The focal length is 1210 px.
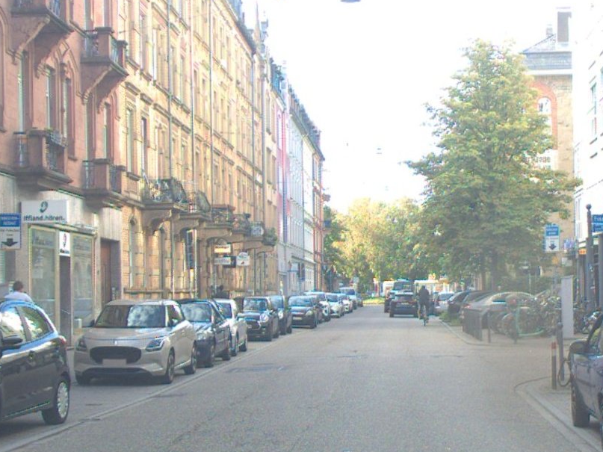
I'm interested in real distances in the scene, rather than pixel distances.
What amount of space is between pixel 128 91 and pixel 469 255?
29.1 m

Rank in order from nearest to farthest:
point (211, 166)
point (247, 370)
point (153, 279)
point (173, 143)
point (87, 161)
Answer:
point (247, 370), point (87, 161), point (153, 279), point (173, 143), point (211, 166)

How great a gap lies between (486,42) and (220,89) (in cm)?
1400

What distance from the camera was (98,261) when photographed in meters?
35.5

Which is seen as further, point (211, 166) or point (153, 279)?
point (211, 166)

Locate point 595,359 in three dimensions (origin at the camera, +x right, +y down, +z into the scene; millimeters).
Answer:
(3075, 1328, 12398)

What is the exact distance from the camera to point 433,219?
176 feet

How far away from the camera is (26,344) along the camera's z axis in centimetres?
1353

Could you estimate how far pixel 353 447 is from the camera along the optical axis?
11.9m

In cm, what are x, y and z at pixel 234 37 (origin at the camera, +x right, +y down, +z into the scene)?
(-362, -977, 6675)

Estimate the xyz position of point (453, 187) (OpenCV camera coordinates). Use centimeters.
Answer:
(672, -164, 5295)

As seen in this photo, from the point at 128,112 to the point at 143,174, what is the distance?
268 centimetres

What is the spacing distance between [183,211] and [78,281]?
9154mm

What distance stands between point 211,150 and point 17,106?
29.3 m

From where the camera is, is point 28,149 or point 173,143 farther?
point 173,143

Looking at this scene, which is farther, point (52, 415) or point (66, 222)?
point (66, 222)

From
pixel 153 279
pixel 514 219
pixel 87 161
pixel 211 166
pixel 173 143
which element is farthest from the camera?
pixel 211 166

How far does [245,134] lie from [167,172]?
24460 mm

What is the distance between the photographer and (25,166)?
30.1m

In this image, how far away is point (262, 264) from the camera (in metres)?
79.3

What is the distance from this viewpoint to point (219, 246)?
5769 centimetres

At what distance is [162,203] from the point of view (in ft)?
139

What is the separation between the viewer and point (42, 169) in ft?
93.5
